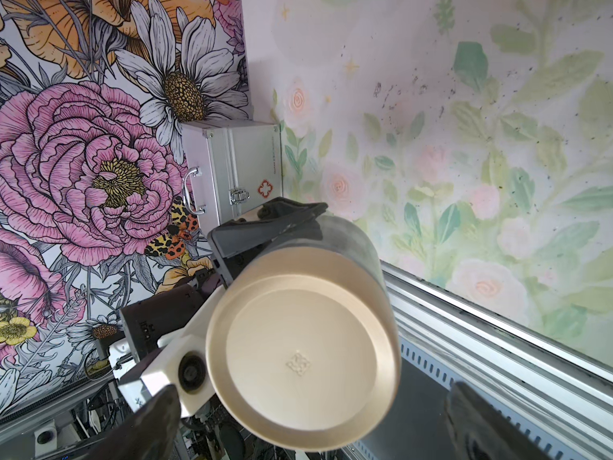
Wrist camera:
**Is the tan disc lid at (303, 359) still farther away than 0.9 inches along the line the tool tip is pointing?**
nope

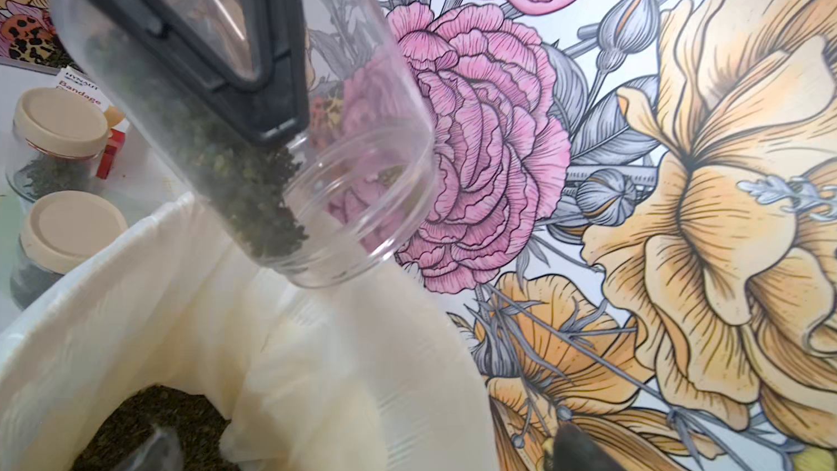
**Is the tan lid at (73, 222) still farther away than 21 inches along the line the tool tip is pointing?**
nope

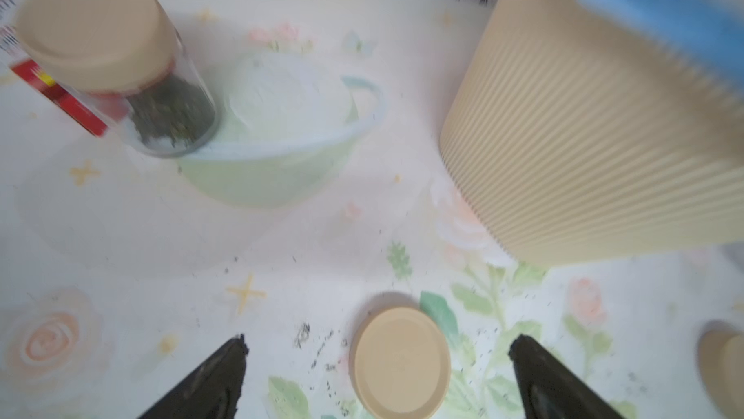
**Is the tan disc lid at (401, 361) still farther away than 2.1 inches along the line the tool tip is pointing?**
yep

